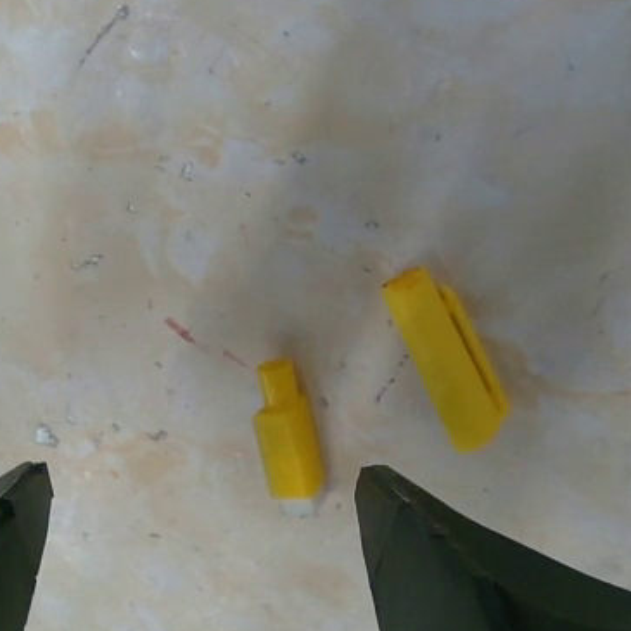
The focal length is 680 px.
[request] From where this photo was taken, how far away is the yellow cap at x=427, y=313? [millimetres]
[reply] 146 mm
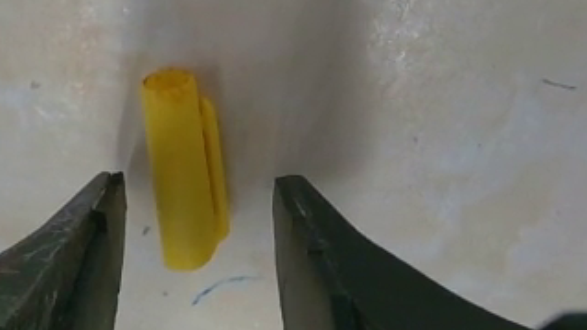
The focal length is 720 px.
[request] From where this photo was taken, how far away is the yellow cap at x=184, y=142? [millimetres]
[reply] 142 mm
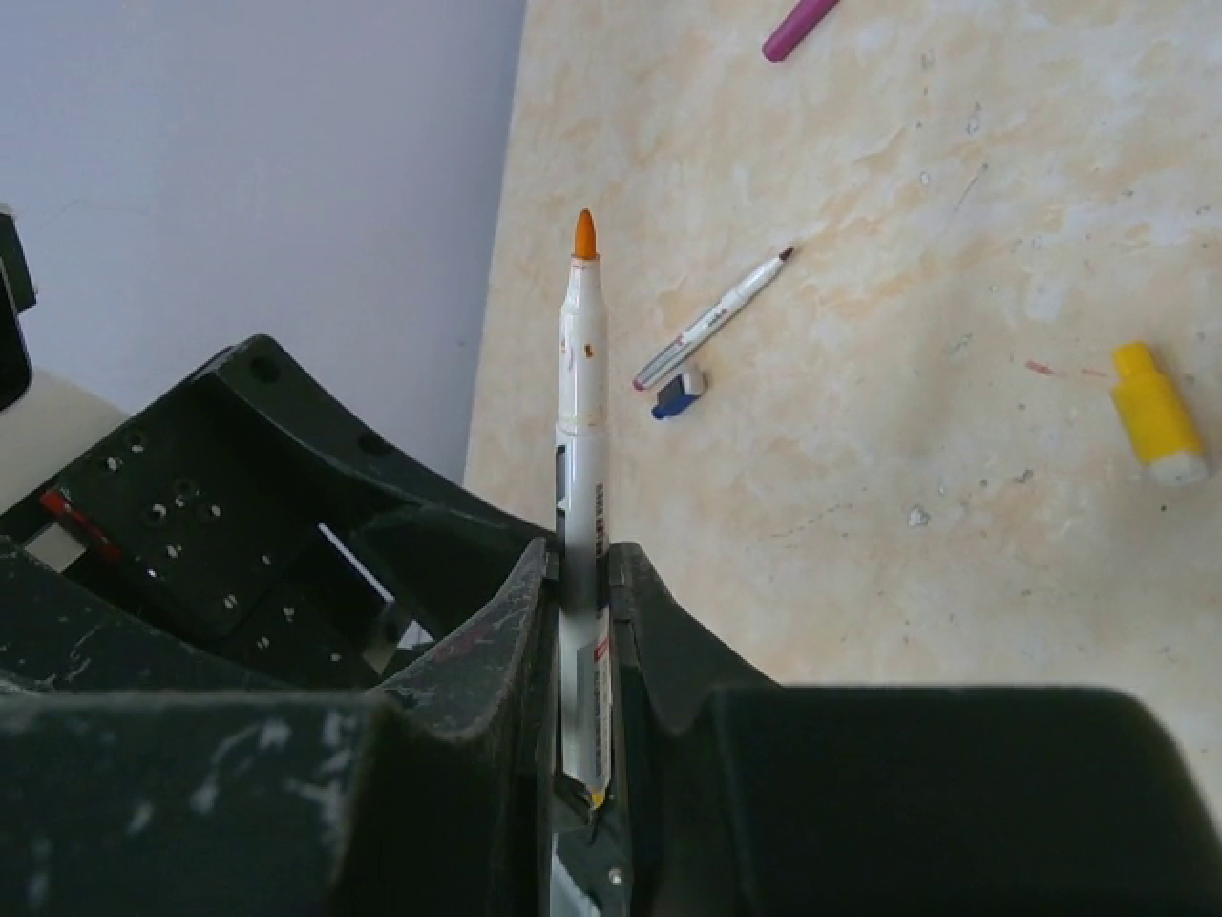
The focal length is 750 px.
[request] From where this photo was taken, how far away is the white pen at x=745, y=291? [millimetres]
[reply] 364 mm
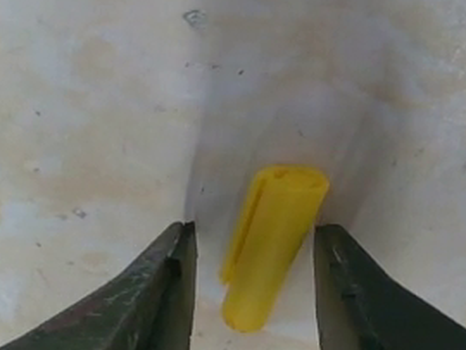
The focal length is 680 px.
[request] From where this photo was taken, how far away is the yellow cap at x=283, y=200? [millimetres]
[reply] 142 mm
